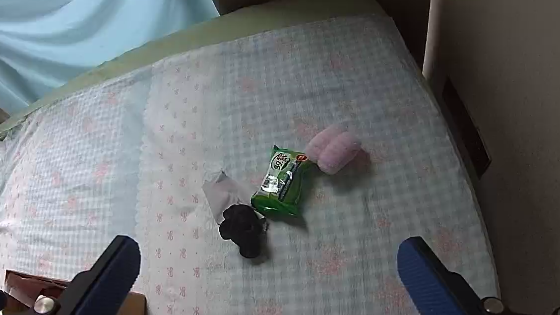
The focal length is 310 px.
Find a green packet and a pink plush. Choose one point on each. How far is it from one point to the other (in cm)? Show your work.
Green packet: pixel (279, 194), depth ≈ 40.3 cm
Pink plush: pixel (320, 142), depth ≈ 40.7 cm
Offset across the image ≈ 8.9 cm
Depth offset = 40.7 - 40.3 = 0.4 cm
Total distance = √(offset across the image² + depth offset²) = √(8.9² + 0.4²) = 8.9 cm
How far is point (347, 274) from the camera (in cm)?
36.2
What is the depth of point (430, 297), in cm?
8.2
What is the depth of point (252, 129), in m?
0.52
